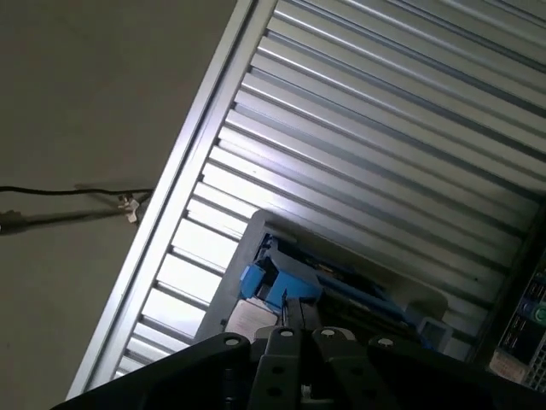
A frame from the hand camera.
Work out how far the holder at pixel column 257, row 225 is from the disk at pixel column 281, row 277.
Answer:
~15.2 cm.
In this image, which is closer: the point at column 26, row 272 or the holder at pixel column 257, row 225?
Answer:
The holder at pixel column 257, row 225.
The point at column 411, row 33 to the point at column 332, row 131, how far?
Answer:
~12.5 cm.
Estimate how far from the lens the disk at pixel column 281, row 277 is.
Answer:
~17.9 cm.
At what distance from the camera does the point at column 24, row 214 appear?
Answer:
~113.9 cm.
